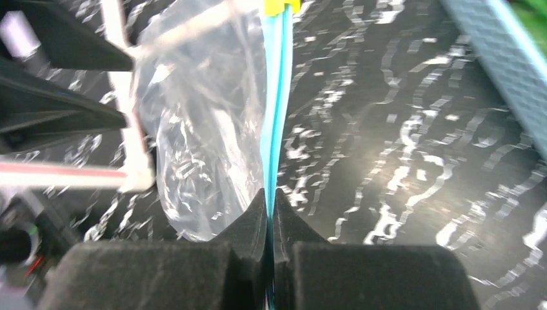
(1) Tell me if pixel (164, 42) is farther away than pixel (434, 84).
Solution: yes
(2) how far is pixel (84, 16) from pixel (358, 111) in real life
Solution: 0.520 metres
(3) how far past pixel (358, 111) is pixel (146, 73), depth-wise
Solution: 0.109 metres
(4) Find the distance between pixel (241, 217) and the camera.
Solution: 0.101 metres
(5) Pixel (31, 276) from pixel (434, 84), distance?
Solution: 0.684 metres
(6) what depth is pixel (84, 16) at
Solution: 0.505 metres
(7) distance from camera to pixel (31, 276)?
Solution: 0.480 metres
